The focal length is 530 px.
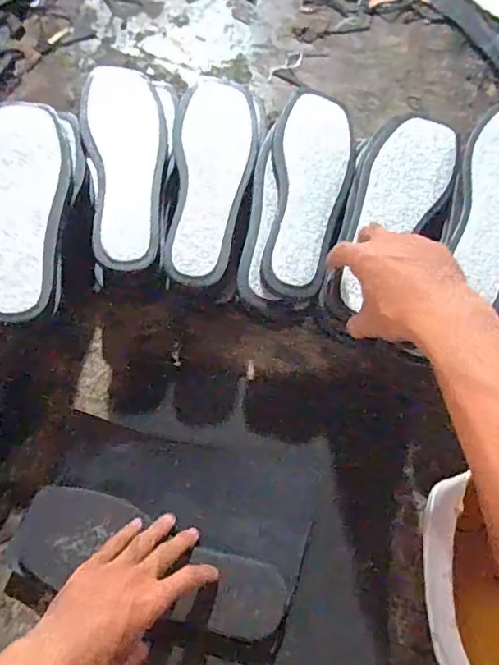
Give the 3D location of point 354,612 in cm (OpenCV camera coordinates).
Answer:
(10.4, 27.8, 53.2)

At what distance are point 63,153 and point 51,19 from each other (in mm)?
419

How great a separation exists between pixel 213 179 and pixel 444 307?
0.976 ft

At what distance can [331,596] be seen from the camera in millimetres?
535

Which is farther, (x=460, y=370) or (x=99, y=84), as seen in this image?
(x=99, y=84)

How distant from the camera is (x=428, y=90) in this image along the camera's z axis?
80.3 cm

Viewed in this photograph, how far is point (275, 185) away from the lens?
57.5 centimetres

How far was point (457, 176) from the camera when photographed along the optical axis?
555mm

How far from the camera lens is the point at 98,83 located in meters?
0.595

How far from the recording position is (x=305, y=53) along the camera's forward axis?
32.65 inches

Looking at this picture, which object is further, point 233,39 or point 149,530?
point 233,39

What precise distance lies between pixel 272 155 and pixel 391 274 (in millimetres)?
251

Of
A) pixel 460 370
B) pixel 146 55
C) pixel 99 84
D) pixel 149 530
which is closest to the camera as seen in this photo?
pixel 460 370

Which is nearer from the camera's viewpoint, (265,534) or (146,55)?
(265,534)

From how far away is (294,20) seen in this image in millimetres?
837

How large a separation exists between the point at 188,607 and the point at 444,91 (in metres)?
0.771

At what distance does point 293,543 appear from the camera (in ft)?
1.785

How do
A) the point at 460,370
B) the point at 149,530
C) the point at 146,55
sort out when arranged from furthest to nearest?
the point at 146,55 → the point at 149,530 → the point at 460,370

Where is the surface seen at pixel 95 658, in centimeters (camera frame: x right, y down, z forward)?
(-11.2, 23.7, 38.8)

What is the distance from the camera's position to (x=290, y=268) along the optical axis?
53.3 centimetres

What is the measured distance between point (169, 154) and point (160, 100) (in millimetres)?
67

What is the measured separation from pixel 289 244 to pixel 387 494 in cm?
28.6

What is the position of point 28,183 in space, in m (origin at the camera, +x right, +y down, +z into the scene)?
(-0.223, -0.150, 0.537)
